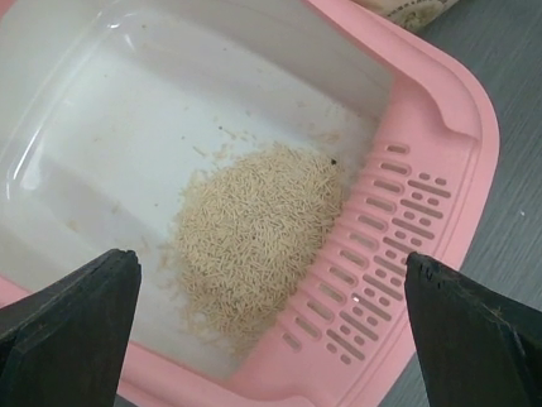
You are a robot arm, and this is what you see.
How long would a straight line from the spot at (27, 114) to the spot at (430, 61) be? Report lengths in m.
0.319
How long would a straight line from the spot at (296, 185) to the spot at (169, 267) be? Report lengths in m.
0.117
How long would a straight line from the spot at (361, 396) to the spot at (222, 218) be? Report lengths in m.
0.173
Do you think the spot at (430, 61) or the spot at (222, 218) is closer to the camera?
spot at (430, 61)
Between the spot at (361, 396) and the spot at (169, 267), how much farther out is the latter? Report lengths in m.
0.113
